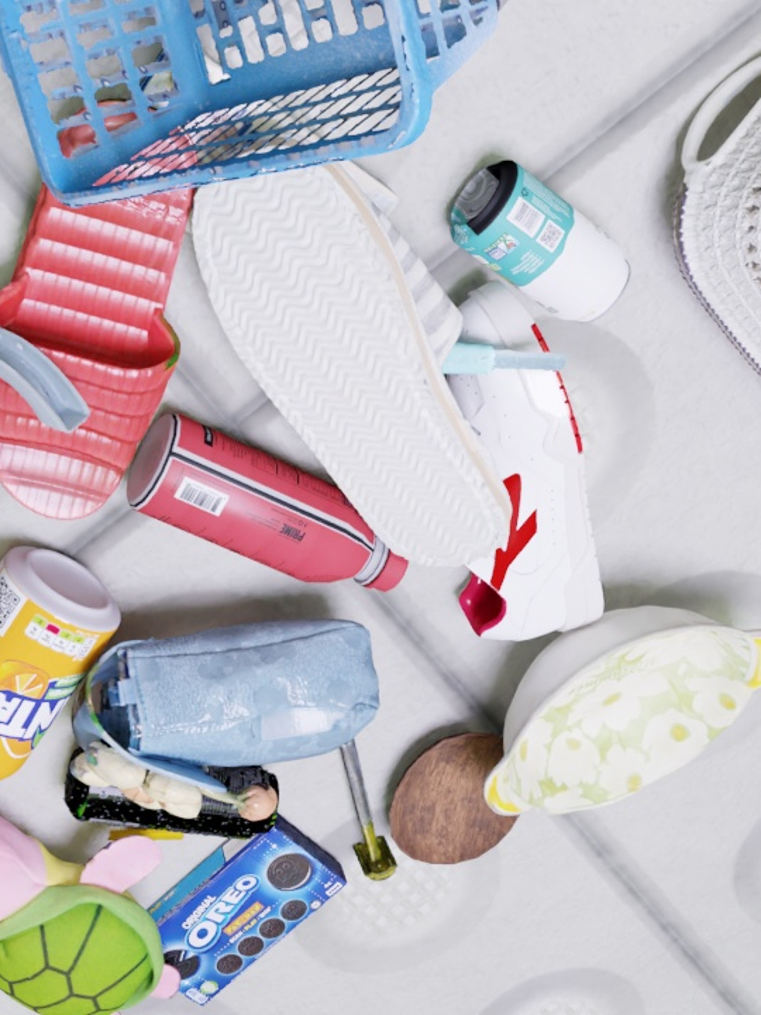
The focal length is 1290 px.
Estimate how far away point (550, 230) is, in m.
0.713
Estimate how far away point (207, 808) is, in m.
0.829
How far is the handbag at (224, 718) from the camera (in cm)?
79.5
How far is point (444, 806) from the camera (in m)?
0.912
